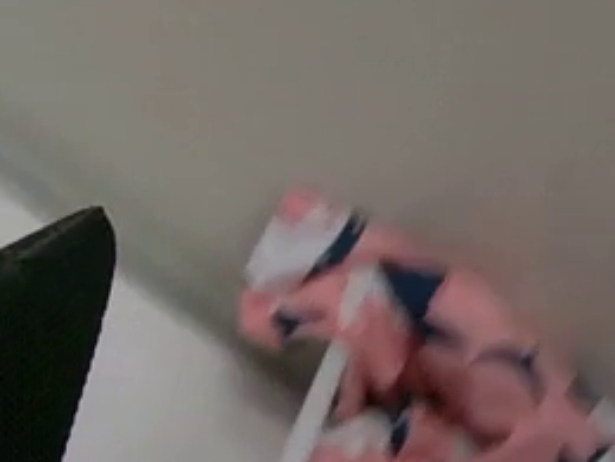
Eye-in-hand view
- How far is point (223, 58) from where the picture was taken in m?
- ~0.530m.
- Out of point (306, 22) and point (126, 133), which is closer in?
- Point (306, 22).
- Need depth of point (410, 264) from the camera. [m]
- ~0.569m.
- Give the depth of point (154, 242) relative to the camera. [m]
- ~0.638m.
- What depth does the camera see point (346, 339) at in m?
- ~0.538m.
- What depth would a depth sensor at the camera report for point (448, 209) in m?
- ~0.552m.
